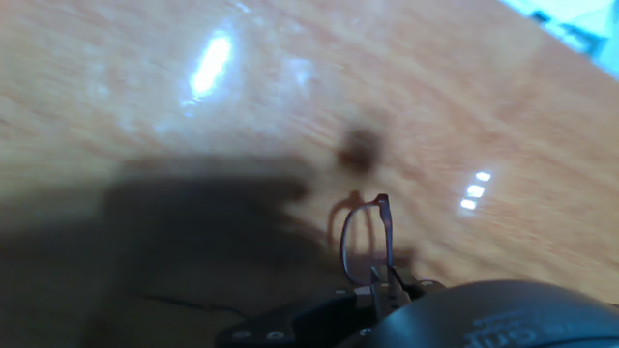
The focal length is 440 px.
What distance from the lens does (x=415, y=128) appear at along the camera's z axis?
249 millimetres

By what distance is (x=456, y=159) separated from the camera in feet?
0.852

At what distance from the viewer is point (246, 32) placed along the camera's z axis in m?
0.218

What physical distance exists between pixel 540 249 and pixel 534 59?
0.121 metres

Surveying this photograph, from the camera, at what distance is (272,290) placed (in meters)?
0.241

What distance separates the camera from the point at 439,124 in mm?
253

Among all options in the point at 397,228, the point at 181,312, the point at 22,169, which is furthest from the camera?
the point at 397,228

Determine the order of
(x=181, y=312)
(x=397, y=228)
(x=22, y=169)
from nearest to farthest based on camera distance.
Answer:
(x=22, y=169)
(x=181, y=312)
(x=397, y=228)

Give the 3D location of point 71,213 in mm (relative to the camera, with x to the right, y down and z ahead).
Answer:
(-116, 18, 209)

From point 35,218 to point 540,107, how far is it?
283 millimetres

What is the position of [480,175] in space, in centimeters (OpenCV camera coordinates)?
(9.9, 0.0, 26.5)

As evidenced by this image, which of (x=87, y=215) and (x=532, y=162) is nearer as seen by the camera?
(x=87, y=215)

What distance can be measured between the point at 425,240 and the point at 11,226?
0.216 m

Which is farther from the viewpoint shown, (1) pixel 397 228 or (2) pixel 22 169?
(1) pixel 397 228

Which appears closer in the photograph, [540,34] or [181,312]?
[181,312]

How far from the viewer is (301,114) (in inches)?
9.11

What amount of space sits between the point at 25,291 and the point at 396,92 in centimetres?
21.2

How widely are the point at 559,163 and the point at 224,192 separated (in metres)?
0.210

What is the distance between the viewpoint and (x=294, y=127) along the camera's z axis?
0.759ft

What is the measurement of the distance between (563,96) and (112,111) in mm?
258

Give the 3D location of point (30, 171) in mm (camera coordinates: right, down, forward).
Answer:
(-131, -2, 202)

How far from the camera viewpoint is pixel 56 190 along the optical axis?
20.6 cm

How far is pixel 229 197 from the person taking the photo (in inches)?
8.97
